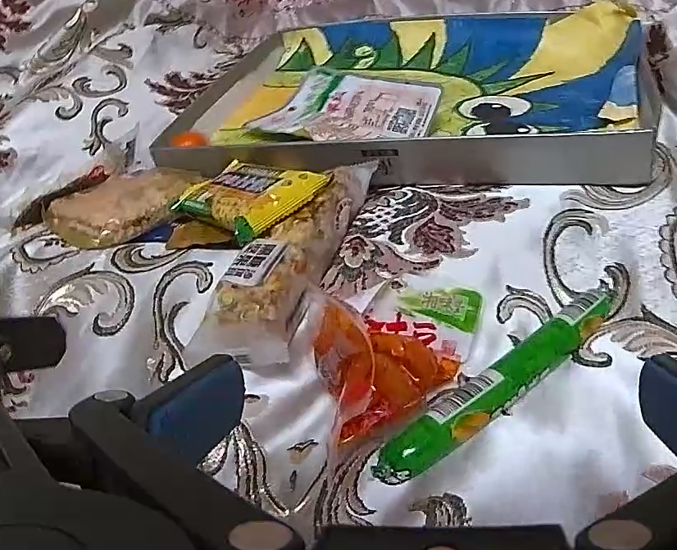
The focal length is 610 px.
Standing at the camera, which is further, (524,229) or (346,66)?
(346,66)

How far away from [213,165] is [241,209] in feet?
0.358

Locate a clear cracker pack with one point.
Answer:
(114, 206)

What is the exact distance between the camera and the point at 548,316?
277 mm

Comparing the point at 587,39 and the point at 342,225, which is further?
the point at 587,39

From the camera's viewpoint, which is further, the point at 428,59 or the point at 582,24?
the point at 428,59

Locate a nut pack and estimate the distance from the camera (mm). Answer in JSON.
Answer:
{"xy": [261, 296], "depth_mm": 272}

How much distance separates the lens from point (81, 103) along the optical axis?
20.03 inches

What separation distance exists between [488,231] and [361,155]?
3.87 inches

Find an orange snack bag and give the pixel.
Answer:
(386, 369)

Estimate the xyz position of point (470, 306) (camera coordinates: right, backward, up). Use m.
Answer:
(0.062, -0.287, -0.015)

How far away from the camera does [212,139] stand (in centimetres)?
49.0

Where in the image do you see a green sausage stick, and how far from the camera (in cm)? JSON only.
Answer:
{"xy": [492, 386], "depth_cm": 24.6}

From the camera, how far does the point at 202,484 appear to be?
7.0 centimetres

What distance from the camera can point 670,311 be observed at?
26.3 centimetres

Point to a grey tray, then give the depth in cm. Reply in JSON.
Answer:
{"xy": [516, 161], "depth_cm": 33.8}

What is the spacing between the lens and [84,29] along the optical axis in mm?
607

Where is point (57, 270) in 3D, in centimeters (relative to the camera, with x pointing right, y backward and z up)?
(-16.2, -32.6, -0.1)

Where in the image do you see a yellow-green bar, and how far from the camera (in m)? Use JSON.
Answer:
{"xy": [254, 193], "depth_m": 0.323}

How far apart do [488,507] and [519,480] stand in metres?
0.017

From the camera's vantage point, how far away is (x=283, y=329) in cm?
26.9

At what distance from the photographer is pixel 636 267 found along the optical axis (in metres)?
0.284

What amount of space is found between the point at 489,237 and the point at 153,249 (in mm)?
186
